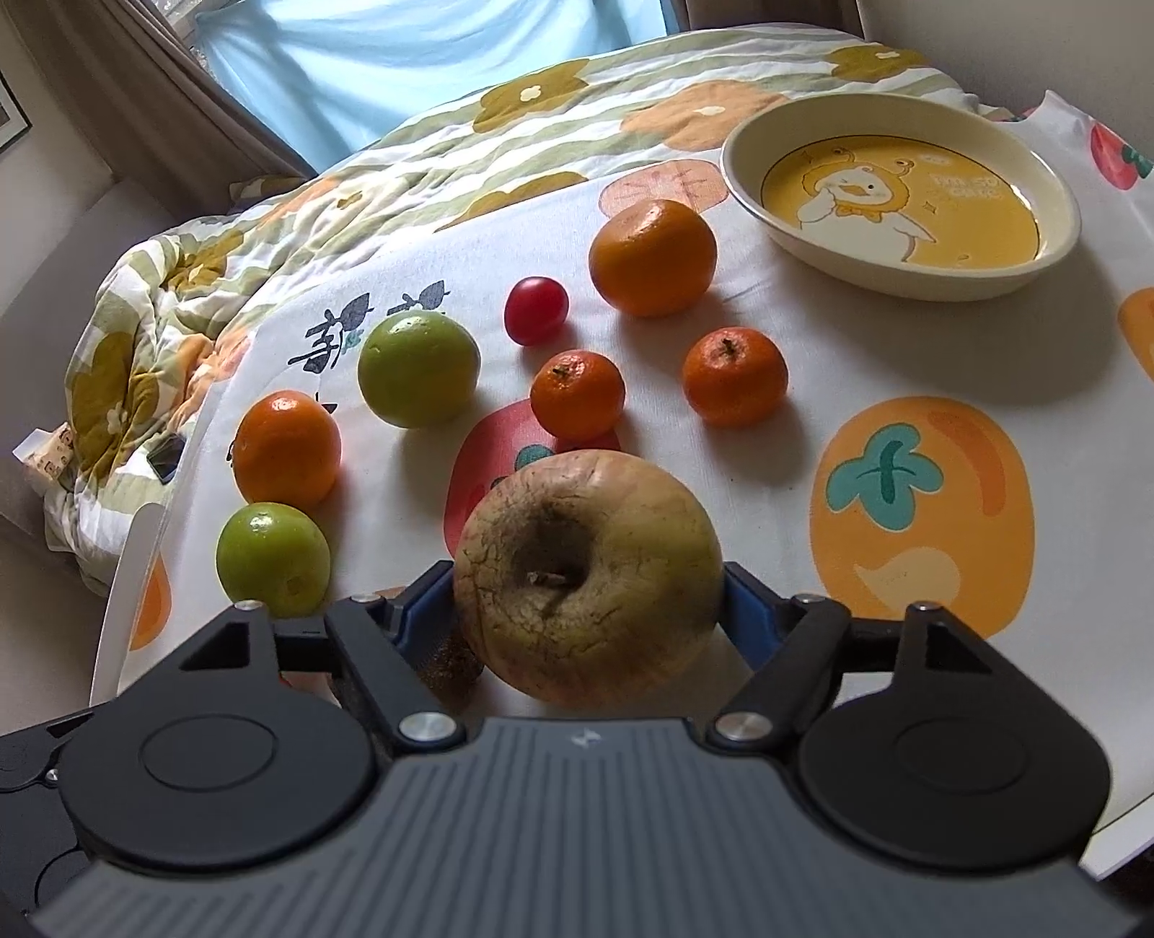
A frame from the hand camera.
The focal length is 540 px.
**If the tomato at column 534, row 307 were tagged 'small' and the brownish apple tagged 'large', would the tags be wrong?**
no

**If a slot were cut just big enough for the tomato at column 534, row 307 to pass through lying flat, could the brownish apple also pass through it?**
no

